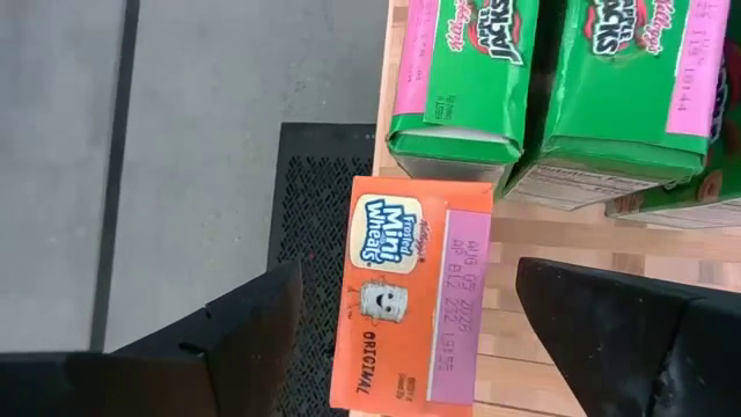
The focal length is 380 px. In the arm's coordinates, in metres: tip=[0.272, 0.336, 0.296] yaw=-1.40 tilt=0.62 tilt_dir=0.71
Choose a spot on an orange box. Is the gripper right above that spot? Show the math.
Orange box: pixel (412, 307)
Spot straight below the gripper: (408, 277)
Error right in the picture ≈ 0.002 m
Error up in the picture ≈ -0.008 m
Picture right, in the arm's axes = (cos(yaw), sin(yaw)) = (cos(-1.40), sin(-1.40)) = (0.170, -0.985)
Picture up, in the arm's axes = (-sin(yaw), cos(yaw)) = (0.985, 0.170)
Move = error right × picture right + error up × picture up = 0.002 × (0.170, -0.985) + (-0.008) × (0.985, 0.170) = (-0.008, -0.003) m
Goal = tip + move = (0.272, 0.336) + (-0.008, -0.003) = (0.264, 0.333) m
Length of the move = √((-0.008)² + (-0.003)²) = 0.009 m
Lined up (within 0.02 m)? 0.009 < 0.02, so yes
